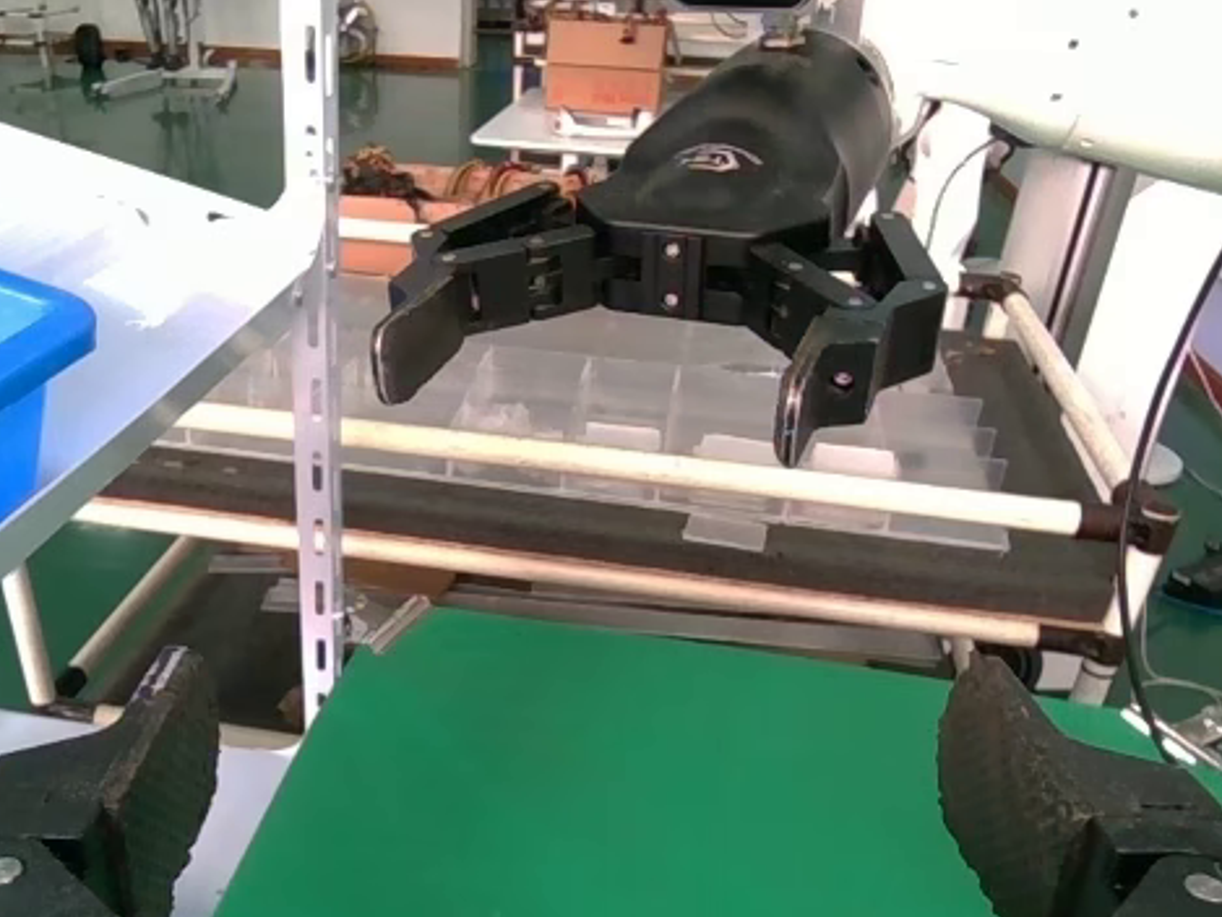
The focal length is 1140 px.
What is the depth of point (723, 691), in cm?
78.5
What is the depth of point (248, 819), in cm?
79.7
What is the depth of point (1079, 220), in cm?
161.1
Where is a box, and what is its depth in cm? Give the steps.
Position in the image: (600, 53)
Endpoints: (545, 61), (662, 69)
Size in the image = sqrt((662 - 545)^2 + (69 - 61)^2) = 117 px
Physical size: about 30.6 cm
Distance = focal length * physical size / size in the image = 1140 * 30.6 / 117 = 298.2 cm
